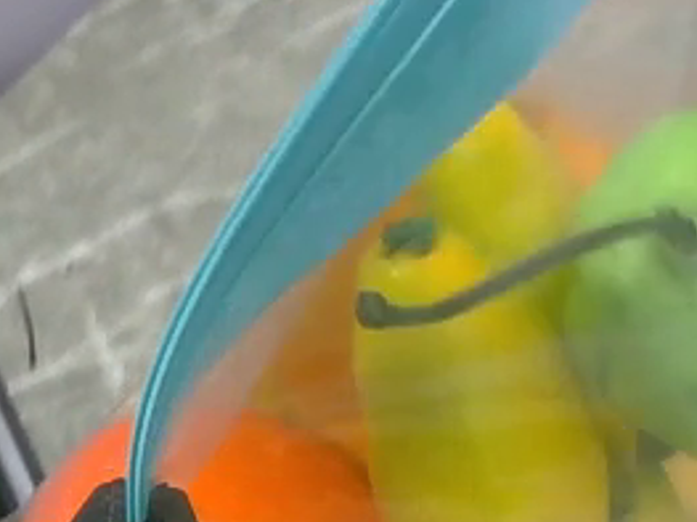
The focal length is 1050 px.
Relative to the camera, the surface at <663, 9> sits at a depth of 16.4 inches.
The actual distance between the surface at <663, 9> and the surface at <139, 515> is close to 13.7 inches.
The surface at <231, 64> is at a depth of 19.7 inches.
